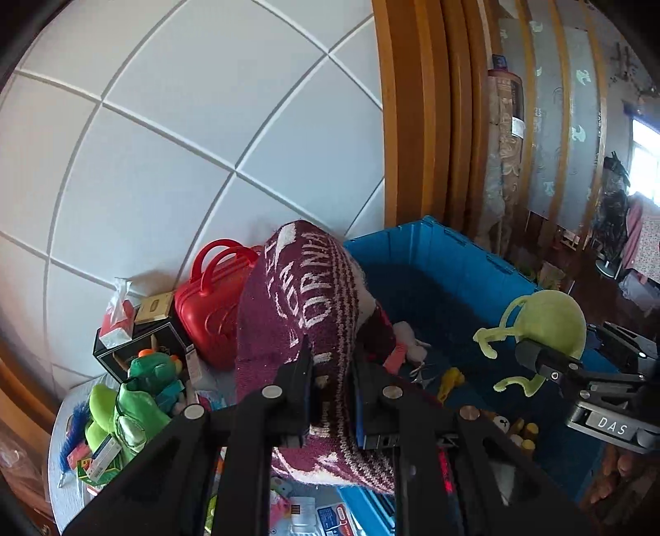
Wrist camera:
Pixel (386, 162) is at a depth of 69.4 centimetres.
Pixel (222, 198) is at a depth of 58.2 centimetres.
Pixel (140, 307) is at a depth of 53.8 centimetres.
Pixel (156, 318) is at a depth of 51.4 centimetres.
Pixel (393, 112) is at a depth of 57.4 centimetres.
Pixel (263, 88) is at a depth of 48.1 centimetres.
